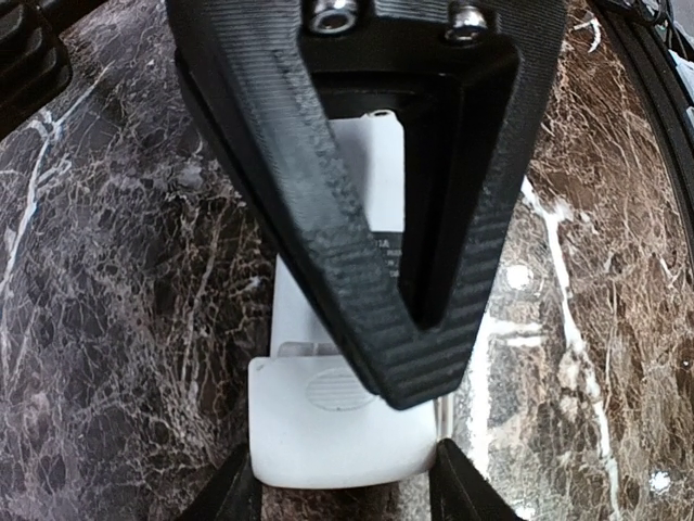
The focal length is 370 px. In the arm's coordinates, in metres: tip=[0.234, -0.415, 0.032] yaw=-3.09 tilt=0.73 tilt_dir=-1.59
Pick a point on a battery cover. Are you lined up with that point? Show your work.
Battery cover: pixel (325, 434)
Going straight down, the gripper lands at: (346, 459)
Gap right in the picture ≈ -0.006 m
Gap up in the picture ≈ 0.008 m
Picture right, in the arm's axes = (cos(yaw), sin(yaw)) = (cos(-3.09), sin(-3.09)) = (-0.999, -0.052)
Picture up, in the arm's axes = (-sin(yaw), cos(yaw)) = (0.052, -0.999)
Move = gap right × picture right + gap up × picture up = -0.006 × (-0.999, -0.052) + 0.008 × (0.052, -0.999) = (0.006, -0.008) m
New position = tip + move = (0.234, -0.415) + (0.006, -0.008) = (0.240, -0.423) m
Length of the move = √(0.006² + (-0.008)²) = 0.010 m
Lined up (within 0.02 m)? 0.010 < 0.02, so yes
